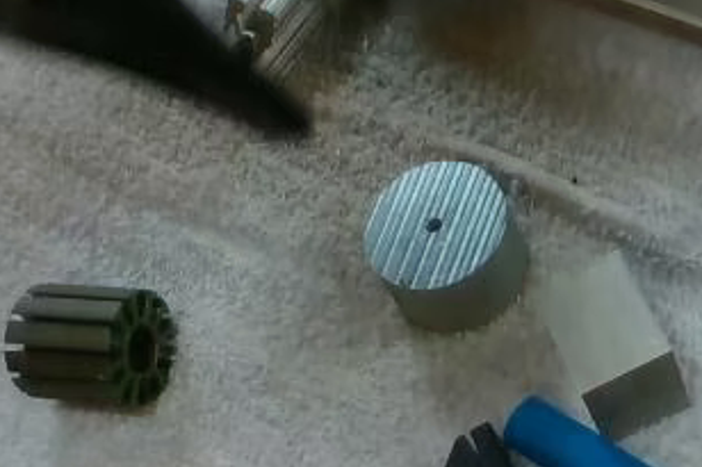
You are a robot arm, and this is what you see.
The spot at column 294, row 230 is 0.0 centimetres above the table.
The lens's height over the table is 39.1 centimetres.
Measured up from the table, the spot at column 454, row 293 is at 2.3 centimetres.
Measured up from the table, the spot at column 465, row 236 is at 2.7 centimetres.
